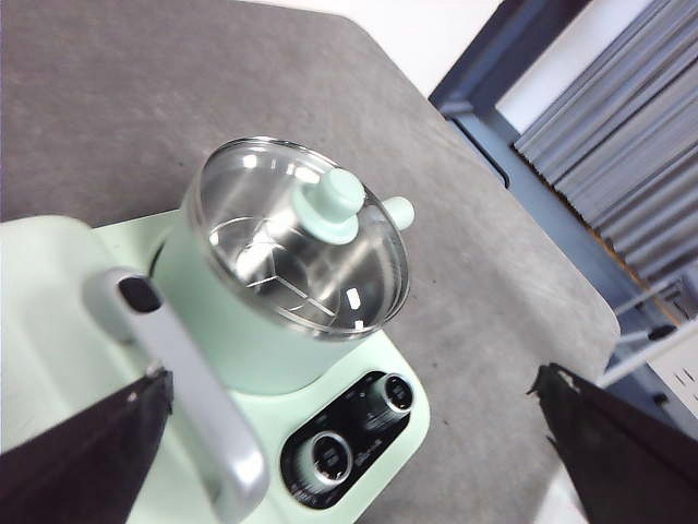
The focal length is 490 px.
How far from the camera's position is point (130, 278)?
0.254m

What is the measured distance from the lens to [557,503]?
51.6 centimetres

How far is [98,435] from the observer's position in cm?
9.2

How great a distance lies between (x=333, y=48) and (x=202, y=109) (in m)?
0.390

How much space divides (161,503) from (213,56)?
568mm

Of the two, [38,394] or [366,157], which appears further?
[366,157]

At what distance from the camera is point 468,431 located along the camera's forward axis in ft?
1.661

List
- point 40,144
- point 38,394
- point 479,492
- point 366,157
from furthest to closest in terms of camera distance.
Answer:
point 366,157, point 479,492, point 40,144, point 38,394

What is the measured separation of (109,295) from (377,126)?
61.4 cm

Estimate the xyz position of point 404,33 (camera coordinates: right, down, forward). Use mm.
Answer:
(114, -558, 1209)

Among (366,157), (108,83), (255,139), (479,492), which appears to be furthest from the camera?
(366,157)

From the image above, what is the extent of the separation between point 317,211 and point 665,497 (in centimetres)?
24.4

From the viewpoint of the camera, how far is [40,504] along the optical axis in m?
0.079

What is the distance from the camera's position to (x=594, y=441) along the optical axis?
9.6 cm

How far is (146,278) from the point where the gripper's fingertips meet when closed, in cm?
17.5

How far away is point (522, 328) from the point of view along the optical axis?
0.678 m

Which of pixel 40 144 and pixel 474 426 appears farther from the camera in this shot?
pixel 474 426

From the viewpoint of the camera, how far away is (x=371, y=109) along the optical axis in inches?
32.10

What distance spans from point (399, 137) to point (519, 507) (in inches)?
21.98

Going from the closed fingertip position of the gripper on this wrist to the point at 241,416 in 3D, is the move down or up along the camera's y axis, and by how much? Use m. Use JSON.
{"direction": "down", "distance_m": 0.047}

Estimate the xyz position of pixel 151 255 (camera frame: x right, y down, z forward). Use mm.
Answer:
(-145, -5, 350)

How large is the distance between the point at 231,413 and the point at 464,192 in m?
0.657

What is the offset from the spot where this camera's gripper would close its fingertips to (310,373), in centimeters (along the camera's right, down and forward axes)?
(-3.2, 4.5, 20.9)

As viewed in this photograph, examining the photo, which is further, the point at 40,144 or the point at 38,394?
the point at 40,144

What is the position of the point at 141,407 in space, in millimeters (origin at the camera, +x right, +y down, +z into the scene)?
(-46, 31, 106)

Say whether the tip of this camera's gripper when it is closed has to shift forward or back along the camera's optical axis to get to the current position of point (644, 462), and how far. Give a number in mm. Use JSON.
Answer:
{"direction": "back", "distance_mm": 41}

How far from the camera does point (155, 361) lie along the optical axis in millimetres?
243
